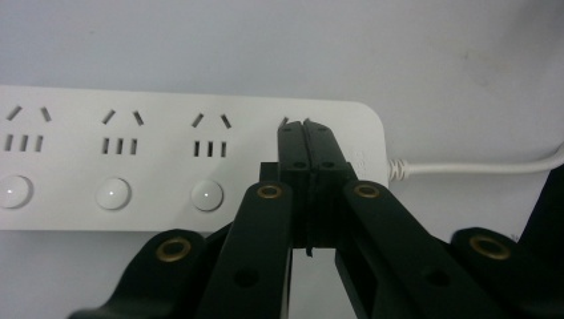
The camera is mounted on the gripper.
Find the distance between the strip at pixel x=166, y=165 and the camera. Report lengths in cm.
Somewhere near 13.6cm.
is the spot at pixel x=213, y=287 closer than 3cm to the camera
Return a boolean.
False
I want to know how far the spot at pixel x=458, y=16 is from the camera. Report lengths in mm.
Depth: 207mm.
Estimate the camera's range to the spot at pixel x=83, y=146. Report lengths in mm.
The spot at pixel x=83, y=146 sits about 134mm away.
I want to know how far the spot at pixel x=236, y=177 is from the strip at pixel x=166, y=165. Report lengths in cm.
About 3.3cm, straight-line.
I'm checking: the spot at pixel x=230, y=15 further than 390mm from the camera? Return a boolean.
False
